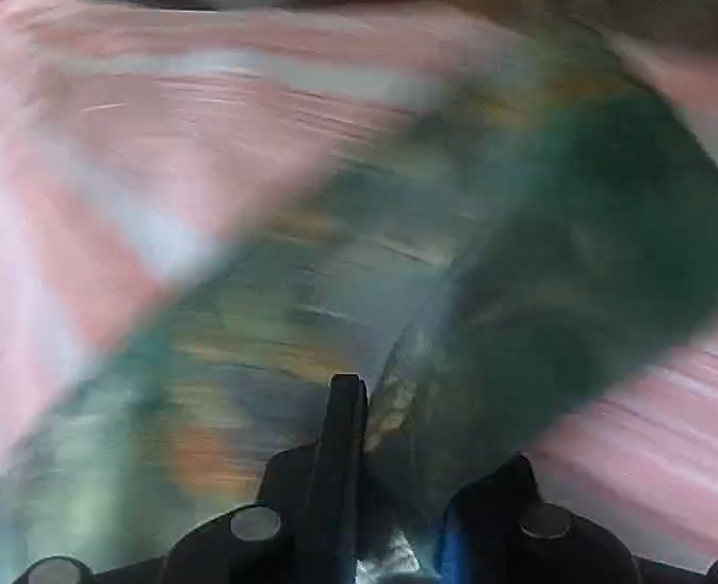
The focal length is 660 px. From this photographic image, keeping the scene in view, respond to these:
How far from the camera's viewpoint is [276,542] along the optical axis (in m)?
0.077

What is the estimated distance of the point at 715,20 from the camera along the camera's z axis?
78.6 centimetres

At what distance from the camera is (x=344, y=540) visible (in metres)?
0.080

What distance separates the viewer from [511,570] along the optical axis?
0.075 metres

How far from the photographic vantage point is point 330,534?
80mm

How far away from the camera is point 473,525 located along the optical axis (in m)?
0.082

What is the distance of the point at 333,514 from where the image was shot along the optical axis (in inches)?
3.27
